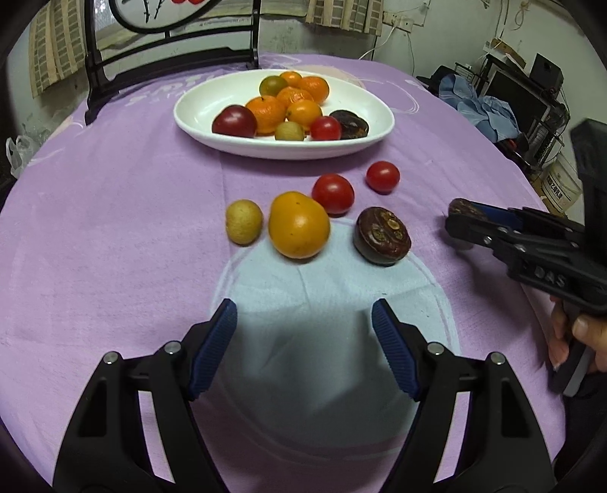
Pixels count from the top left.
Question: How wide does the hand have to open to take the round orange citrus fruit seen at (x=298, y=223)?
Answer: 3.6 cm

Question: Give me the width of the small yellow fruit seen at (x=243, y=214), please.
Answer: 2.3 cm

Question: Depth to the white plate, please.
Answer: 22.7 cm

